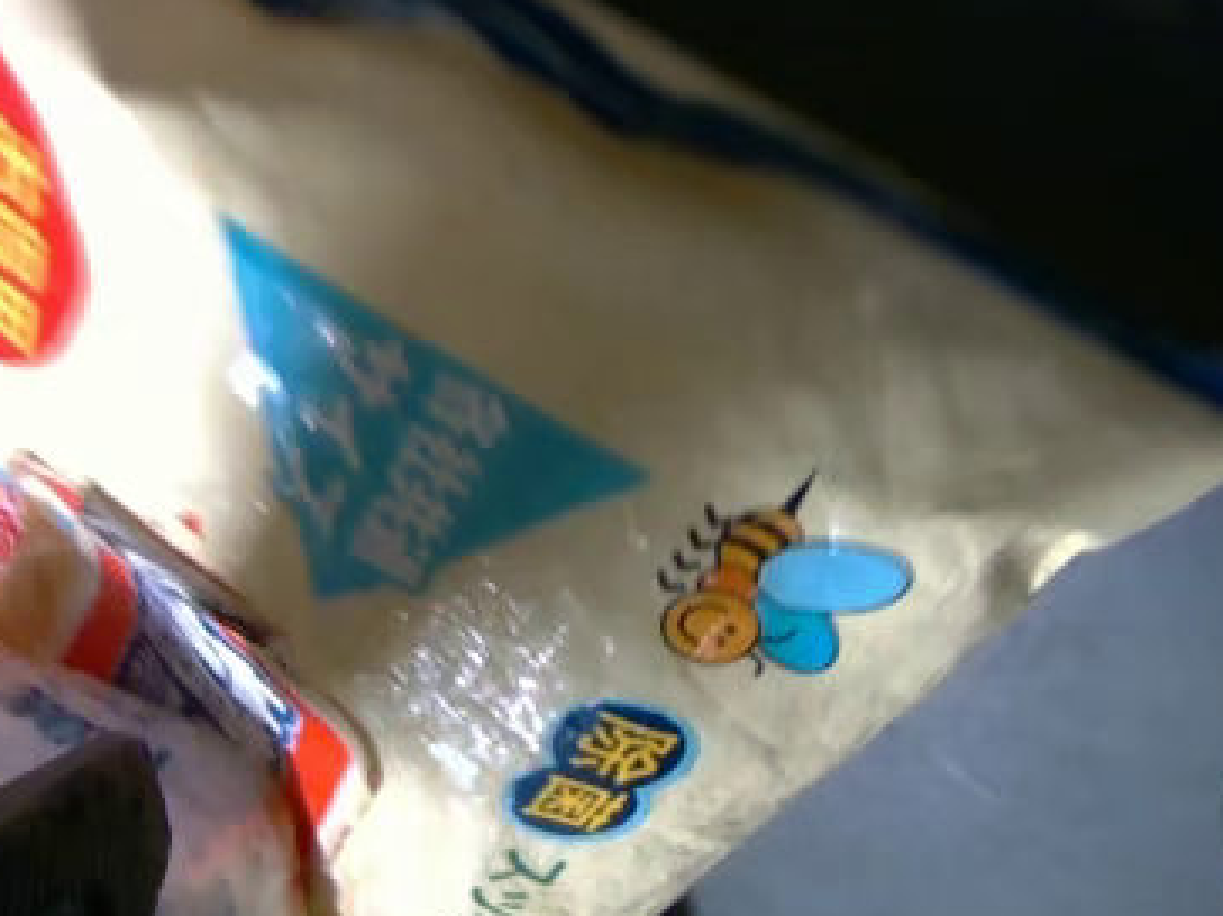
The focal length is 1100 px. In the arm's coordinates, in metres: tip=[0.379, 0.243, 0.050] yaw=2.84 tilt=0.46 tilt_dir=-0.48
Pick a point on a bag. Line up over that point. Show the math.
Bag: pixel (591, 402)
Going straight down, the gripper lands at: (672, 795)
Offset right in the image ≈ -0.003 m
Offset up in the image ≈ 0.039 m
Image right, in the arm's axes = (cos(yaw), sin(yaw)) = (cos(2.84), sin(2.84)) = (-0.955, 0.297)
Image up, in the arm's axes = (-sin(yaw), cos(yaw)) = (-0.297, -0.955)
Move = offset right × image right + offset up × image up = -0.003 × (-0.955, 0.297) + 0.039 × (-0.297, -0.955) = (-0.009, -0.038) m
Goal = tip + move = (0.379, 0.243) + (-0.009, -0.038) = (0.370, 0.205) m
Distance to move = √((-0.009)² + (-0.038)²) = 0.039 m
Lined up to begin with (within 0.02 m)? 0.039 ≥ 0.02, so no
